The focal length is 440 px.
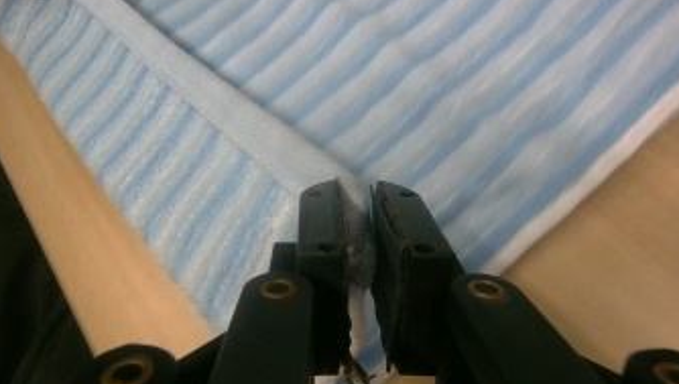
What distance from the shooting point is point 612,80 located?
17.3 centimetres

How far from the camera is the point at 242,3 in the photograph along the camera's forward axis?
22.7 centimetres

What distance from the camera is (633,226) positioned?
0.15 metres

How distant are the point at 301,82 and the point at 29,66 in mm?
144

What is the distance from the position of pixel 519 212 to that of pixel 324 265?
0.311ft

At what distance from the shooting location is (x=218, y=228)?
16.0 centimetres

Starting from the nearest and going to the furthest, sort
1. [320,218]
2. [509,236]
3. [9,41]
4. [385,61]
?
[320,218], [509,236], [385,61], [9,41]

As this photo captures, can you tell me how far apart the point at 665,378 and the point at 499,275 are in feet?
0.29

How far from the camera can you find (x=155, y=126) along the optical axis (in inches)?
7.26

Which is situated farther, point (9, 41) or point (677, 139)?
point (9, 41)

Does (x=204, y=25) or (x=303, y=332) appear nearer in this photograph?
(x=303, y=332)

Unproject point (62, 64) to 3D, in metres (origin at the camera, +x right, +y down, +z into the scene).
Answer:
(-0.137, -0.064, 0.211)

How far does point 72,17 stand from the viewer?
213mm

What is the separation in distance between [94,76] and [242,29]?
2.94 inches

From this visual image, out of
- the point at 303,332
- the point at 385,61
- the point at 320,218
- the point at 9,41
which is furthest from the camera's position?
the point at 9,41

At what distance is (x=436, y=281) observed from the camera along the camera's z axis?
0.08 m

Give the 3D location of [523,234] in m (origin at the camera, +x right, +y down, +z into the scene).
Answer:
(0.059, 0.014, 0.145)

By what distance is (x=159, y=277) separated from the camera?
0.582 ft

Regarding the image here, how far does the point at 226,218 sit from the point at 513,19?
0.15m

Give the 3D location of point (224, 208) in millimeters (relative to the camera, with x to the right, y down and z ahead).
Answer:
(-43, 6, 162)

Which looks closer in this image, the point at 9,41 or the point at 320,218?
the point at 320,218

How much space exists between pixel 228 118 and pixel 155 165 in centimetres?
3.8

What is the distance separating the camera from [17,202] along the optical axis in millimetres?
233
